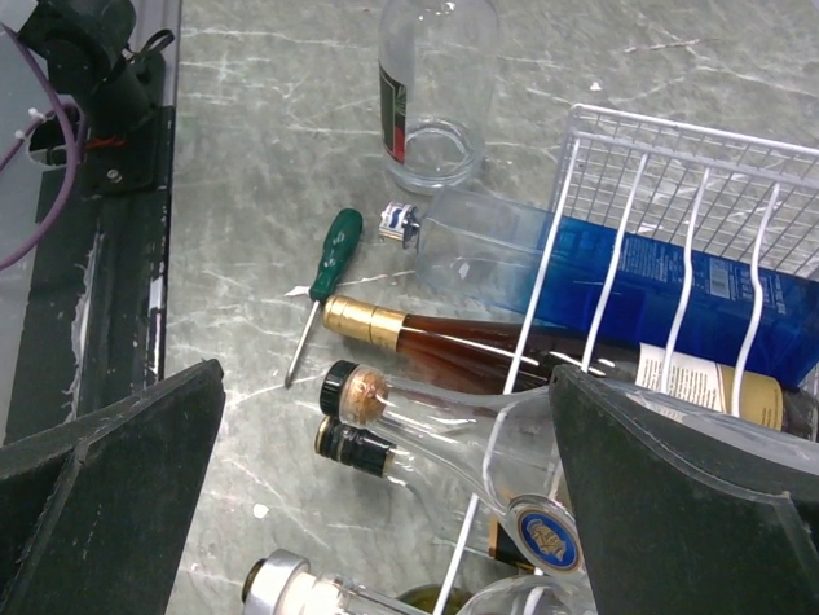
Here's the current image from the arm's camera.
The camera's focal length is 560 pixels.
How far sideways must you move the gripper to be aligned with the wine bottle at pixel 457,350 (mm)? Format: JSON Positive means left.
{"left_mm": -41}
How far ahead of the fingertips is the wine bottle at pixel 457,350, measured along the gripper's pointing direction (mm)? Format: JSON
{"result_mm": 147}
